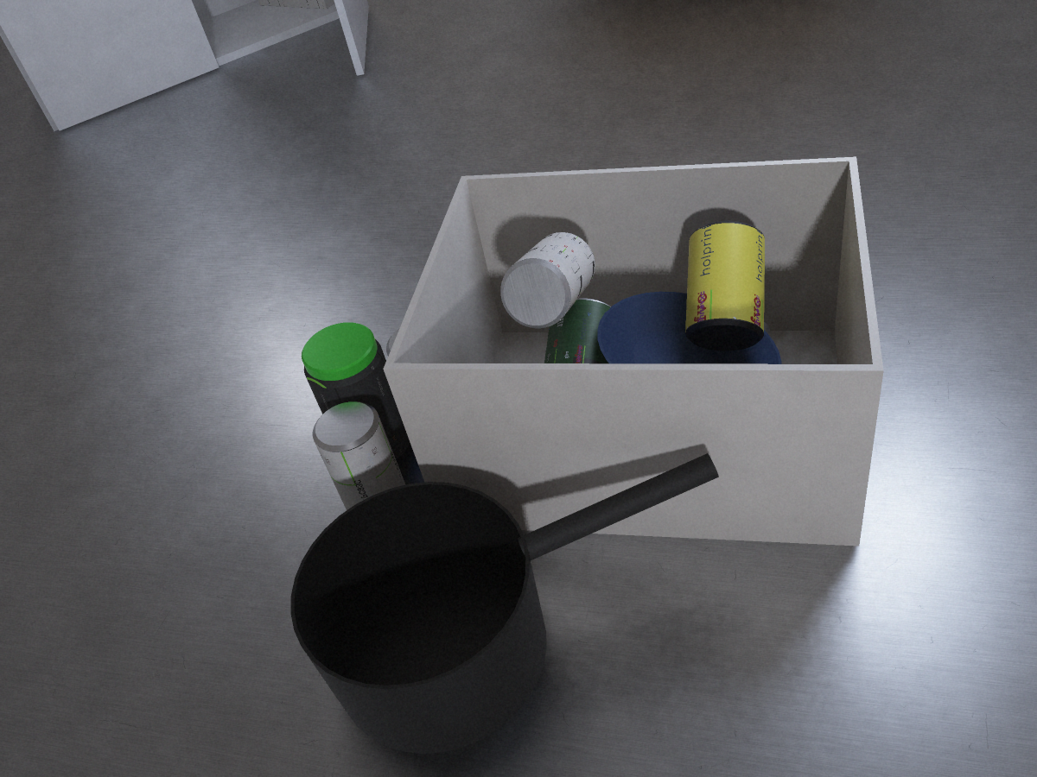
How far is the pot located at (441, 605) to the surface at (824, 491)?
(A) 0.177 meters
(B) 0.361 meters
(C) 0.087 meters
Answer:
B
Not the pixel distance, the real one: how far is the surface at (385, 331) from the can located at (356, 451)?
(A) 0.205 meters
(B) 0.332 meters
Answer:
B
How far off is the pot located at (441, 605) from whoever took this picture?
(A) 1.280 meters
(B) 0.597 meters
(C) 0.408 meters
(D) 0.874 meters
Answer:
D
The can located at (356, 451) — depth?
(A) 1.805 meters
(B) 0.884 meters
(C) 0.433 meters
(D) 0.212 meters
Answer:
B
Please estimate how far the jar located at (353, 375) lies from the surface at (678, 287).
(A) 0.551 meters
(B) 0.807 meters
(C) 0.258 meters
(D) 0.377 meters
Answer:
D
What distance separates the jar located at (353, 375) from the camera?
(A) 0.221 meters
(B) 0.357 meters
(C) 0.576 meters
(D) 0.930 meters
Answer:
D
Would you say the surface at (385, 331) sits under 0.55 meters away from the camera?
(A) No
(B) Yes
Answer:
A
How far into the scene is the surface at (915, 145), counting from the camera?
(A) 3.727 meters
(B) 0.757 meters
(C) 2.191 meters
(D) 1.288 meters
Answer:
D
